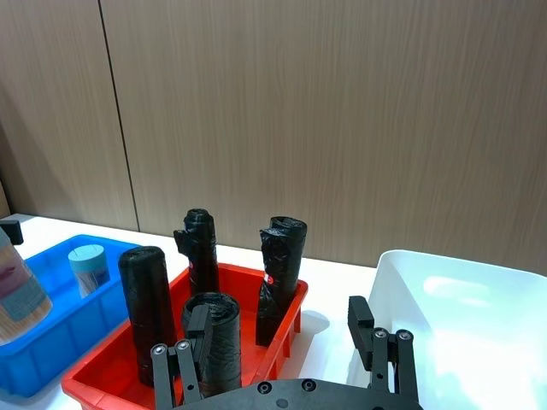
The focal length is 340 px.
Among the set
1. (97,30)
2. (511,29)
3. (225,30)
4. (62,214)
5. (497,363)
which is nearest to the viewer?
(497,363)

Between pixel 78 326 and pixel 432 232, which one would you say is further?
pixel 432 232

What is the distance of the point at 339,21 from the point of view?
499 mm

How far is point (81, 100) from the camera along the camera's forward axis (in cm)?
68.5

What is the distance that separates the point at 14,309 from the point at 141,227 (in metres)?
0.55

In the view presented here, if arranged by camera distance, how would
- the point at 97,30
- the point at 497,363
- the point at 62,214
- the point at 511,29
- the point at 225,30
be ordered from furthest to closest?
the point at 62,214 → the point at 97,30 → the point at 225,30 → the point at 511,29 → the point at 497,363

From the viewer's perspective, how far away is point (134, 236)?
2.462 feet

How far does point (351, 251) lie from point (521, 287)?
27.5cm

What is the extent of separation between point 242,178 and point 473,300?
416 mm

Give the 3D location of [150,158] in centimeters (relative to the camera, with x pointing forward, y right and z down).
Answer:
(68.8, -24.8, -9.6)

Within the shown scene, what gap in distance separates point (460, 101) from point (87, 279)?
1.999 feet

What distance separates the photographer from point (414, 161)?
0.54 metres

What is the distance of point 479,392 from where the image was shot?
37.4 cm

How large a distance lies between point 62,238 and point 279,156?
1.722 feet

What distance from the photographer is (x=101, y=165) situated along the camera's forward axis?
0.73m

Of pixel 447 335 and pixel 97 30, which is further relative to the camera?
pixel 97 30

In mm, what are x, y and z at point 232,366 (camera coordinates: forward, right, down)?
(264, -31, 127)

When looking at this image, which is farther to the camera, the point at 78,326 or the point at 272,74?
the point at 272,74

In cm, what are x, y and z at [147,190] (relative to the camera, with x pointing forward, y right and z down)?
(72.0, -26.6, -3.1)

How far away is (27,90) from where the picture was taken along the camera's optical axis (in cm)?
71.4

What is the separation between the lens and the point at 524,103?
0.47 meters

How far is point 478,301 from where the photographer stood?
1.368 feet
